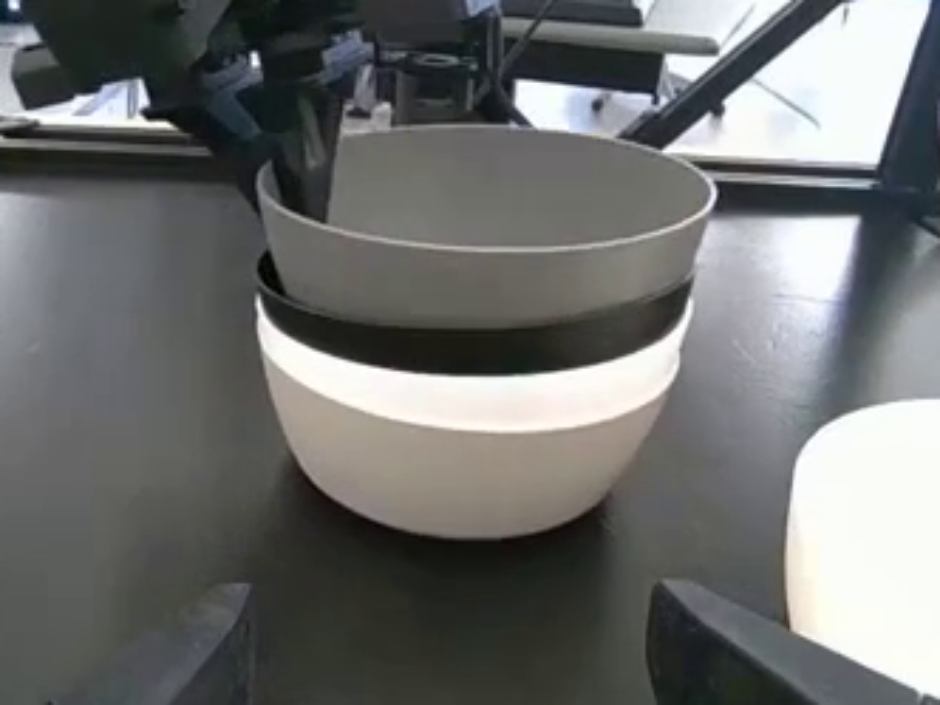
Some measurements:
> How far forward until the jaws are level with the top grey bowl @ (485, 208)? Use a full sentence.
Moving straight along its axis, the tool tip reaches the level of the top grey bowl @ (485, 208) after 31.9 cm.
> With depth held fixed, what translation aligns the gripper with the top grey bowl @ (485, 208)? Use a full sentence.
For a straight-on approach to the top grey bowl @ (485, 208), shift the end effector 3.8 cm to the right and 2.7 cm up.
